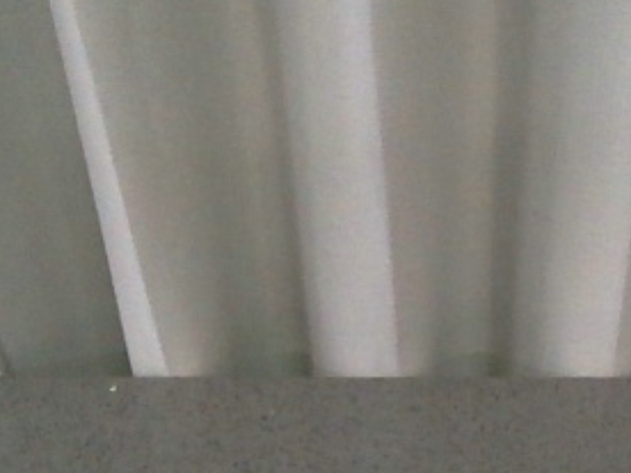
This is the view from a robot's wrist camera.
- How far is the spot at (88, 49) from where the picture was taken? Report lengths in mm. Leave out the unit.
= 480
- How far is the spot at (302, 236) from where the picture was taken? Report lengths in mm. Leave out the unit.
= 571
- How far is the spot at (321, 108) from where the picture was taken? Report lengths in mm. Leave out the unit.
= 509
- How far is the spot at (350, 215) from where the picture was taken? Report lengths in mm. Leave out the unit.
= 529
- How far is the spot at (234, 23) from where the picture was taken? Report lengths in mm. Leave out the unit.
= 539
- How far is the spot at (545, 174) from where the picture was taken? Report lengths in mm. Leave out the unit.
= 528
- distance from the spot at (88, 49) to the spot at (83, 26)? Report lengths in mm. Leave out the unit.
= 11
